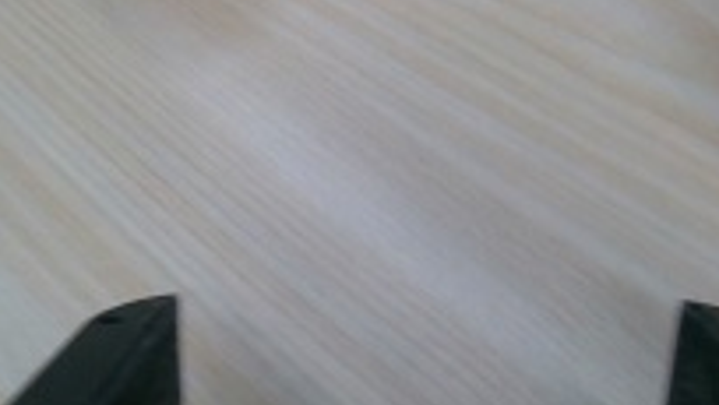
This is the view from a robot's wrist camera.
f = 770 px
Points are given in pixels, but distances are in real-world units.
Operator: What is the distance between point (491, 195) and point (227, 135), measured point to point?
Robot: About 5.0 centimeters
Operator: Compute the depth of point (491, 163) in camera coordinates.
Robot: About 14.0 centimeters
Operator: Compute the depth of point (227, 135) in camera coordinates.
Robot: About 14.5 centimeters
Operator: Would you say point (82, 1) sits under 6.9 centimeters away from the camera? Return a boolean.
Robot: False
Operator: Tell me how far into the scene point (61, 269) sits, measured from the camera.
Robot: About 13.1 centimeters
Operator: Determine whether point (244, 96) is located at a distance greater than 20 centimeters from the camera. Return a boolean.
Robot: False
